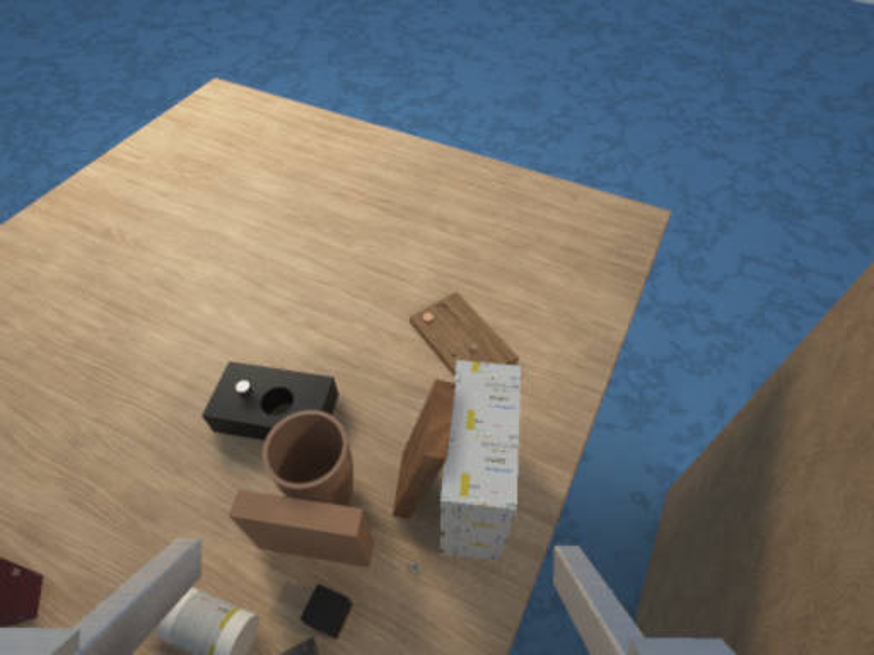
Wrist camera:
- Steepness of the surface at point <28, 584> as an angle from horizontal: 90°
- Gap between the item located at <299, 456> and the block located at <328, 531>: 0.2 inches
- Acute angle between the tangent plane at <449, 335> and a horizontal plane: 1°
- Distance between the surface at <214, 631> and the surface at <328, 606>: 4.0 inches
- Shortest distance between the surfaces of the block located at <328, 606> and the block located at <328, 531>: 1.1 inches
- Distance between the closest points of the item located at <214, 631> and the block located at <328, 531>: 2.2 inches
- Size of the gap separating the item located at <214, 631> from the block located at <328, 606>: 1.7 inches
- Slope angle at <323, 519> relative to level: 0°
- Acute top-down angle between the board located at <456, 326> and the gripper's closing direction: 55°
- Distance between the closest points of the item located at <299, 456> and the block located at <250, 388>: 0.6 inches
